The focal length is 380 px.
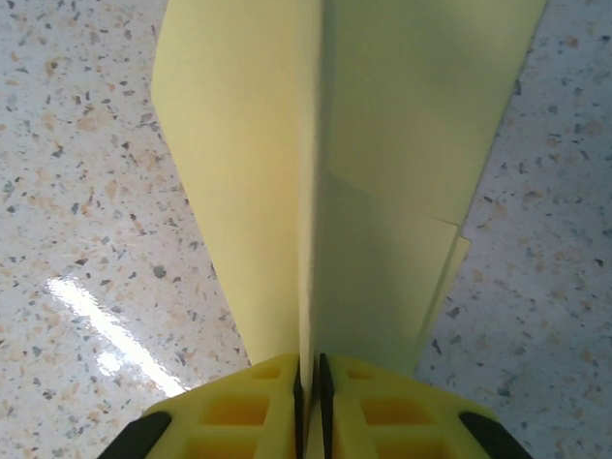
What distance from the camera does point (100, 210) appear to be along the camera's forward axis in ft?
0.352

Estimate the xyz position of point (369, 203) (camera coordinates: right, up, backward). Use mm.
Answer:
(17, 7, -102)

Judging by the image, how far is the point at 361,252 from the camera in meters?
0.102

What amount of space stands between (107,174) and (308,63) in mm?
65

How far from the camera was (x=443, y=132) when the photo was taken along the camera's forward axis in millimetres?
102

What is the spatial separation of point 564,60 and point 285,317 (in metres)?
0.103

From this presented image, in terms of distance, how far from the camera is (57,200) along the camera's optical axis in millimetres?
108

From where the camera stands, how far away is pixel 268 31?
0.348ft

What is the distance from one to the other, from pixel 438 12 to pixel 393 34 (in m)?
0.014

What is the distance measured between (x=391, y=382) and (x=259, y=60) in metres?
0.089

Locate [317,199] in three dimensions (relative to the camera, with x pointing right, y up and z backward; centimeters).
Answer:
(0.3, 0.8, -10.2)

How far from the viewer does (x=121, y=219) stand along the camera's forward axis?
4.21 inches

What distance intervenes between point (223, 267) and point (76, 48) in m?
0.078

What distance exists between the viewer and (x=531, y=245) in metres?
0.100

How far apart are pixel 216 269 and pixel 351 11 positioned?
8.1cm

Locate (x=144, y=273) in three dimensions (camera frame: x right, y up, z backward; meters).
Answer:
(-0.045, -0.012, -0.106)

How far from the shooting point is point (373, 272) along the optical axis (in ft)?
0.332

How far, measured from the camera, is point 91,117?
109mm
